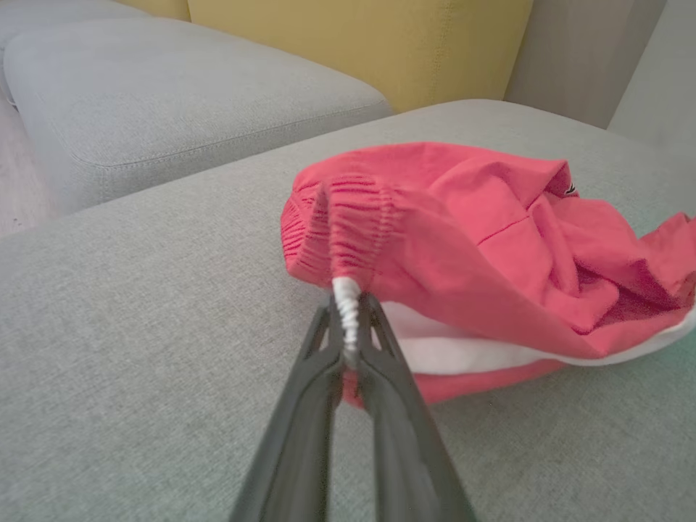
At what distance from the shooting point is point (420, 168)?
9.74 inches

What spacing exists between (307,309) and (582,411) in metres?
0.145

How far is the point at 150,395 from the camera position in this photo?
0.501ft

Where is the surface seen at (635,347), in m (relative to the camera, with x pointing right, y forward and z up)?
(0.132, 0.157, -0.040)

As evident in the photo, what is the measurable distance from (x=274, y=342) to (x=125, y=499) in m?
0.084

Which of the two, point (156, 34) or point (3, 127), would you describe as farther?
point (3, 127)

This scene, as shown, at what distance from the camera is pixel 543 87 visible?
0.806 meters

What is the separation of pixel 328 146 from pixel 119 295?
0.827 feet

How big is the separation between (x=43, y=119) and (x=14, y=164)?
30.68 inches

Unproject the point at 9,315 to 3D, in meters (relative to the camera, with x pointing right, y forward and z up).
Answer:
(-0.185, 0.186, -0.030)

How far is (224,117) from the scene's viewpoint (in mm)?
515

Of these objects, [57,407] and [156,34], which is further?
[156,34]

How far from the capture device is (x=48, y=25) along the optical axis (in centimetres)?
110.2

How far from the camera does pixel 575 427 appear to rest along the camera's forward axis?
0.518 ft

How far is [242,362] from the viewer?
0.167 m

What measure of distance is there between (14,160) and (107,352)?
138.3 centimetres

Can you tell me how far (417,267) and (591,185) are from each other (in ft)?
1.068

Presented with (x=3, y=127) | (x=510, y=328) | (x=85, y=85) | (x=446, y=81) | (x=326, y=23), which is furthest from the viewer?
(x=3, y=127)

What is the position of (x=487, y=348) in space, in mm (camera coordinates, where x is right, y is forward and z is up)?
(51, 128, -32)

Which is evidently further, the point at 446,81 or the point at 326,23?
the point at 326,23

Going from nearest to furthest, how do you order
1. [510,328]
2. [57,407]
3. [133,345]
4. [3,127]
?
[510,328] → [57,407] → [133,345] → [3,127]

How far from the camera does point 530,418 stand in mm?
159

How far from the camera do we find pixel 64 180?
47.3 cm
